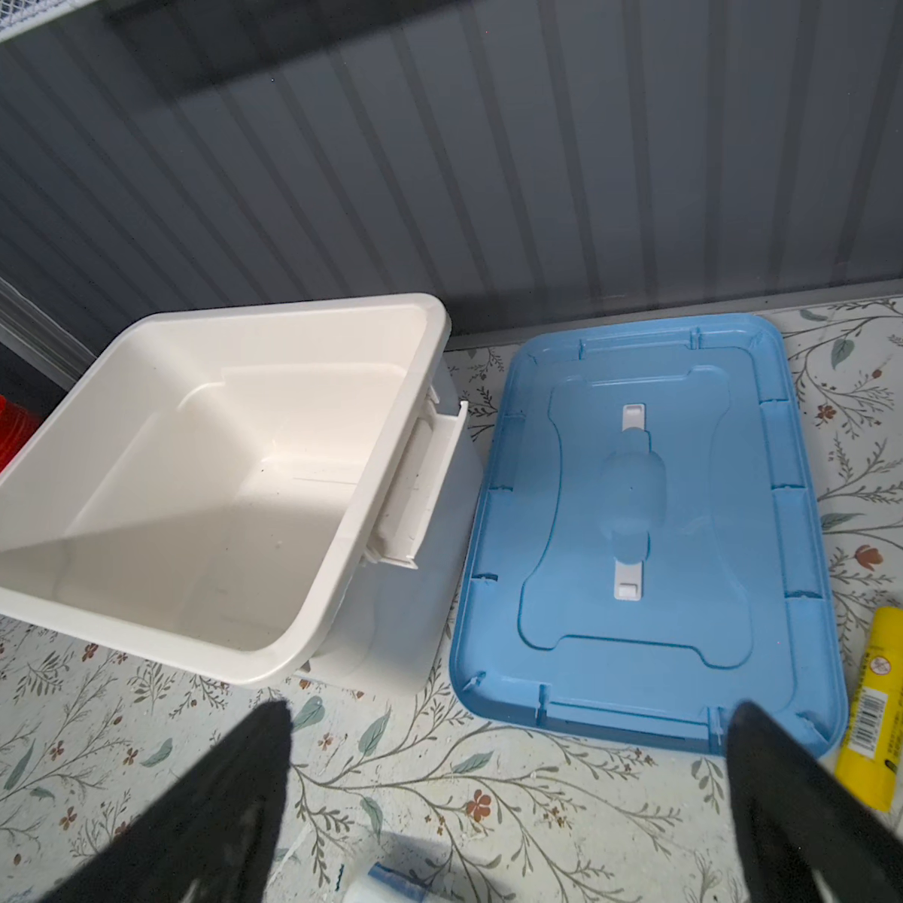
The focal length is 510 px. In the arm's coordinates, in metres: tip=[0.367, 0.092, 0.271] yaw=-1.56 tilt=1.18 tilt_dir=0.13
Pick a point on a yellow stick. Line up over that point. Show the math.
Yellow stick: pixel (879, 697)
Where the gripper would land: (629, 838)
Error right in the picture ≈ 0.143 m
Error up in the picture ≈ 0.050 m
Picture right, in the arm's axes = (cos(yaw), sin(yaw)) = (cos(-1.56), sin(-1.56)) = (0.011, -1.000)
Picture up, in the arm's axes = (-sin(yaw), cos(yaw)) = (1.000, 0.011)
Move = error right * picture right + error up * picture up = 0.143 * (0.011, -1.000) + 0.050 * (1.000, 0.011) = (0.052, -0.142) m
New position = tip + move = (0.367, 0.092) + (0.052, -0.142) = (0.419, -0.050) m
Length of the move = sqrt(0.052^2 + (-0.142)^2) = 0.151 m
Lined up before moving (within 0.02 m)? 0.151 >= 0.02, so no
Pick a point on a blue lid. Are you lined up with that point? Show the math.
Blue lid: pixel (657, 509)
Where the gripper would land: (629, 838)
Error right in the picture ≈ 0.052 m
Error up in the picture ≈ 0.187 m
Picture right, in the arm's axes = (cos(yaw), sin(yaw)) = (cos(-1.56), sin(-1.56)) = (0.011, -1.000)
Picture up, in the arm's axes = (-sin(yaw), cos(yaw)) = (1.000, 0.011)
Move = error right * picture right + error up * picture up = 0.052 * (0.011, -1.000) + 0.187 * (1.000, 0.011) = (0.188, -0.050) m
New position = tip + move = (0.367, 0.092) + (0.188, -0.050) = (0.555, 0.042) m
Length of the move = sqrt(0.188^2 + (-0.050)^2) = 0.195 m
Lined up (within 0.02 m)? 0.195 >= 0.02, so no
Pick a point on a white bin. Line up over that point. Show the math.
White bin: pixel (186, 649)
Where the gripper would land: (629, 838)
Error right in the picture ≈ -0.176 m
Error up in the picture ≈ 0.060 m
Picture right, in the arm's axes = (cos(yaw), sin(yaw)) = (cos(-1.56), sin(-1.56)) = (0.011, -1.000)
Picture up, in the arm's axes = (-sin(yaw), cos(yaw)) = (1.000, 0.011)
Move = error right * picture right + error up * picture up = -0.176 * (0.011, -1.000) + 0.060 * (1.000, 0.011) = (0.058, 0.177) m
New position = tip + move = (0.367, 0.092) + (0.058, 0.177) = (0.425, 0.269) m
Length of the move = sqrt(0.058^2 + 0.177^2) = 0.186 m
Lined up before moving (within 0.02 m)? 0.186 >= 0.02, so no
